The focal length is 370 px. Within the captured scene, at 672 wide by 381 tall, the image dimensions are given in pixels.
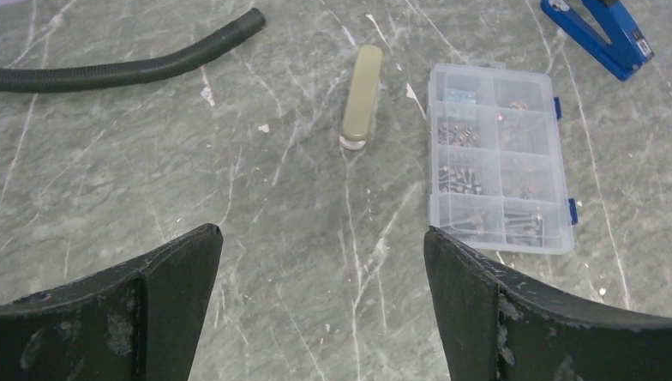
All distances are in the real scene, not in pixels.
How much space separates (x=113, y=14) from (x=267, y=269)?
1.218 feet

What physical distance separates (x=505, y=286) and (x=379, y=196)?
31.5cm

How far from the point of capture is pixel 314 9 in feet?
1.556

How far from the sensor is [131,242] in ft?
1.207

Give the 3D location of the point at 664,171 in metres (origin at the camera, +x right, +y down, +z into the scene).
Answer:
(0.387, -0.023, 0.431)

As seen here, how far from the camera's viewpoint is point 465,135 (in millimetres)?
408

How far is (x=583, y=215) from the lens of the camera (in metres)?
0.406

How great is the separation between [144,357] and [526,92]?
434mm

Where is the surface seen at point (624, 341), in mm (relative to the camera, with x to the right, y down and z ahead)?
(37, 19, 47)

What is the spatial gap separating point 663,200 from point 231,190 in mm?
486

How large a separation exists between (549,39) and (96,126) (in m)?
0.568

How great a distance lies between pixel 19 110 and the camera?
1.330 ft

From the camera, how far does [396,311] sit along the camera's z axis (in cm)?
36.3

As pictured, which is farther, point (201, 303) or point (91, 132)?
point (91, 132)

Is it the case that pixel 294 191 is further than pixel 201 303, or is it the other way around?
pixel 294 191

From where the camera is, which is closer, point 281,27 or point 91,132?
point 91,132

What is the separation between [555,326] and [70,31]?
564 mm

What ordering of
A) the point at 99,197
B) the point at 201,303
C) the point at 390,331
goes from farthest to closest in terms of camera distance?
the point at 99,197 > the point at 390,331 > the point at 201,303

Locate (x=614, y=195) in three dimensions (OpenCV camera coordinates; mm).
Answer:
(316, 5, 417)

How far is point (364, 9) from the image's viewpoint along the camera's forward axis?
0.479 metres

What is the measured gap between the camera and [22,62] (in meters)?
0.424

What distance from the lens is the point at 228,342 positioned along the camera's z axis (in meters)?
0.345

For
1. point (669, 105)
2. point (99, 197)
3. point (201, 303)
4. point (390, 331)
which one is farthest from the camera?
point (669, 105)
